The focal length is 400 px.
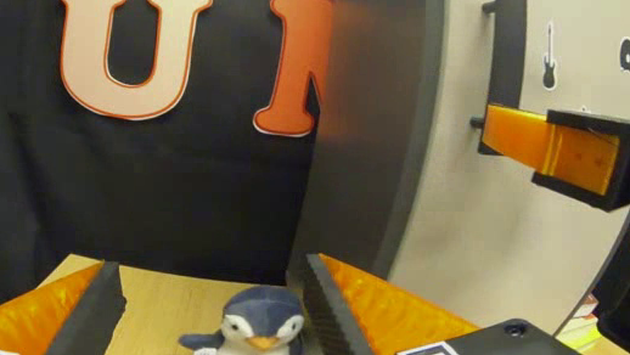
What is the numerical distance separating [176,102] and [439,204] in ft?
1.861

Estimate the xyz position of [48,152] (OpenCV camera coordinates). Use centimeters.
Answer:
(-57.0, -3.6, 69.9)

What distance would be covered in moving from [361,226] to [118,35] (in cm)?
61.7

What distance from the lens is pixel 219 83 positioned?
27.49 inches

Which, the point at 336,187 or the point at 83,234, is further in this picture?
the point at 83,234

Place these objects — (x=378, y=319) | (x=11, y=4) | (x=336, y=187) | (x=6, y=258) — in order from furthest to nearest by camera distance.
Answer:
(x=6, y=258)
(x=11, y=4)
(x=336, y=187)
(x=378, y=319)

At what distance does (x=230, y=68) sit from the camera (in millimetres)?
692

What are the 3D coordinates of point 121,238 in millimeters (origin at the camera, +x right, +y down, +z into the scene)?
(-419, 176, 793)

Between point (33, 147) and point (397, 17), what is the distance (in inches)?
31.14

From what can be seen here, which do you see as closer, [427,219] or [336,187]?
[427,219]

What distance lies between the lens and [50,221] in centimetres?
77.1

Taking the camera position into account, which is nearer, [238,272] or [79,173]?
[79,173]

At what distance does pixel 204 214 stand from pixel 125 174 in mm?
191

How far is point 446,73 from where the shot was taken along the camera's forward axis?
279 millimetres

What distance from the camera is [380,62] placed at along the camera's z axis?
368 mm

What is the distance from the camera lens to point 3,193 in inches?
27.57

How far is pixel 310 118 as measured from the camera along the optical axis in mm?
734

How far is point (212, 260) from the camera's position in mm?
834

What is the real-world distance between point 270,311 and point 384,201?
209 millimetres

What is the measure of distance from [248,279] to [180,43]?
0.603 meters

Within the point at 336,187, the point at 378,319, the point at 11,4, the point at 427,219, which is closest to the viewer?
the point at 378,319

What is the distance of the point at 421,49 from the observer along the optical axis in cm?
28.0

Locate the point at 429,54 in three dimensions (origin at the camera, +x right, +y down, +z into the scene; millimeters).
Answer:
(93, -100, 277)
